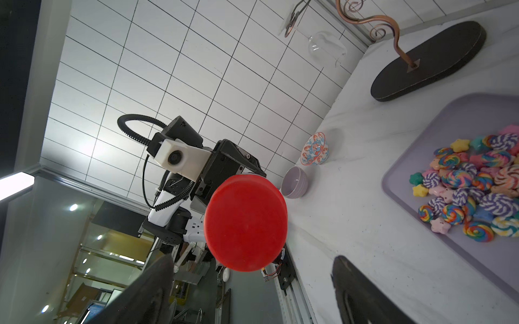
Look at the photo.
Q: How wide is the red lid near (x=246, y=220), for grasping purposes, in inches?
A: 2.4in.
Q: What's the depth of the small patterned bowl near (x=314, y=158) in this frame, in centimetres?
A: 65.6cm.
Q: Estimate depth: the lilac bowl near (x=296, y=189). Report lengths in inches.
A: 24.2in.
